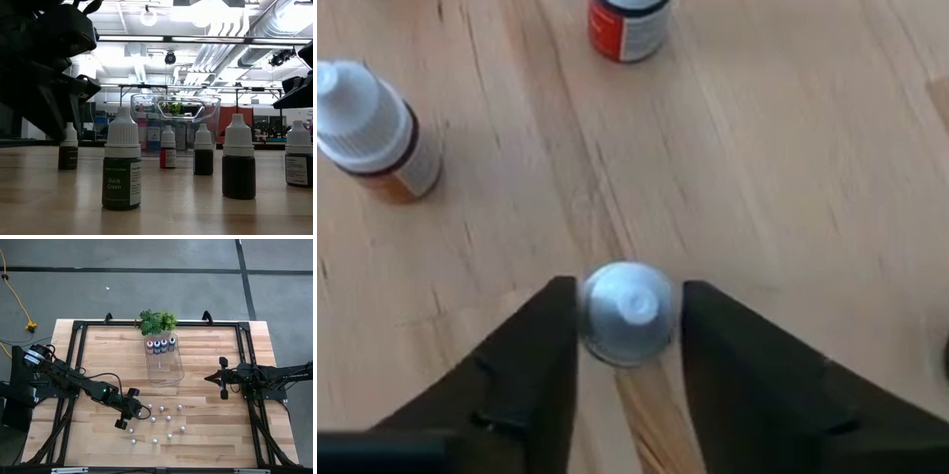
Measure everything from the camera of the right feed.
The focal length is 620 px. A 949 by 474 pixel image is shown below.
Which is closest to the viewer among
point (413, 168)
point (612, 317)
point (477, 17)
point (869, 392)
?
point (869, 392)

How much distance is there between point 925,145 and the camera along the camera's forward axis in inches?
5.94

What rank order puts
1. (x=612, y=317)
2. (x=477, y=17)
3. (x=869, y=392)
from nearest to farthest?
(x=869, y=392) → (x=612, y=317) → (x=477, y=17)

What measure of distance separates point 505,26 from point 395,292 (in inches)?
2.76

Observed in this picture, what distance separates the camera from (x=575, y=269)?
13.9cm

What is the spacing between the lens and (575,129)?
0.479 feet

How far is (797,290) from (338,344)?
10.2 centimetres

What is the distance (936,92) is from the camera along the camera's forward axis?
0.15m

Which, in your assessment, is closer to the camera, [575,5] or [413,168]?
[413,168]

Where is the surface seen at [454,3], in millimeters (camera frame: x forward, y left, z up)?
(150, 45, 59)

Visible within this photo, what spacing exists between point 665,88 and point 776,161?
3.1 centimetres

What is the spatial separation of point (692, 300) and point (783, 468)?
0.03 metres

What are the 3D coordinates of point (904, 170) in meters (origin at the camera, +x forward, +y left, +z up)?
(0.149, -0.063, 0.016)

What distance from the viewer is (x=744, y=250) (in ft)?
0.47

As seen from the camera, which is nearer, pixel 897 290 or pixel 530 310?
pixel 530 310

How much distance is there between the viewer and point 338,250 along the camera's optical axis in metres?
0.14

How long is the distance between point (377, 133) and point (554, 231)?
0.153ft

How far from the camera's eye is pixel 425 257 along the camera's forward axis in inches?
5.41

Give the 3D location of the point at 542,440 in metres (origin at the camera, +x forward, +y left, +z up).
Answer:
(0.064, 0.009, -0.021)

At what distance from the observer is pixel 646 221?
143mm

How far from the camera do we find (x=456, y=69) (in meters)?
0.15

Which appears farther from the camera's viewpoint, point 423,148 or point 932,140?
point 932,140

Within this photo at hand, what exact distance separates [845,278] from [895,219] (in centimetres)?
1.9
